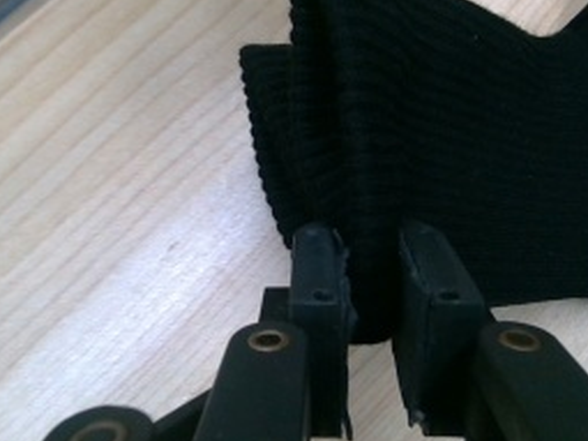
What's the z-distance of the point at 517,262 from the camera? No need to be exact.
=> 13 cm.
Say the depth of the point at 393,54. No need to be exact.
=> 10 cm.
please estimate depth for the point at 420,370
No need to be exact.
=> 8 cm.
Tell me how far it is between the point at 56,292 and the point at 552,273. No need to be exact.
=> 14 cm.
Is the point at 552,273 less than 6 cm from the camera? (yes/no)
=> No.
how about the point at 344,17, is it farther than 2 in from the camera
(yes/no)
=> Yes.
